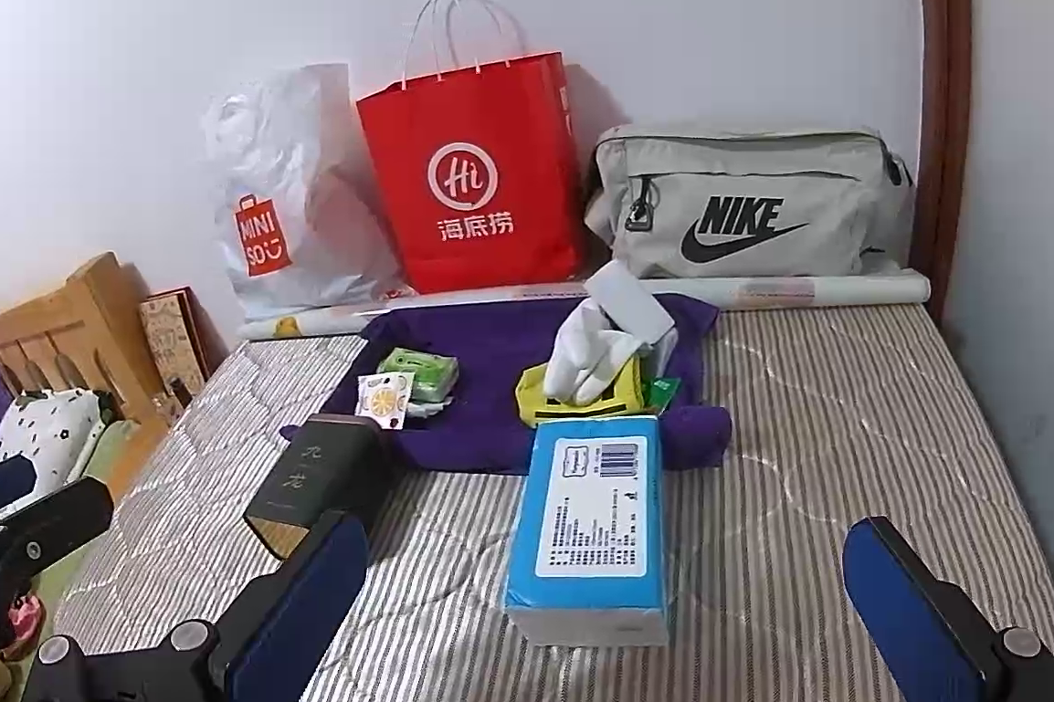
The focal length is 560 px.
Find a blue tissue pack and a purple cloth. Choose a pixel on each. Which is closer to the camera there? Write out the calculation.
Blue tissue pack: at (586, 561), depth ≈ 31.0 cm
Purple cloth: at (495, 342), depth ≈ 60.2 cm
Comparison: 31.0 < 60.2
Answer: blue tissue pack
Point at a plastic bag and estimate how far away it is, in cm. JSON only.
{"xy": [302, 239], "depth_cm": 60.5}
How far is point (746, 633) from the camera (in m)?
0.318
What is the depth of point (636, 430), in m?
0.395
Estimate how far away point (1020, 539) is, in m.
0.328
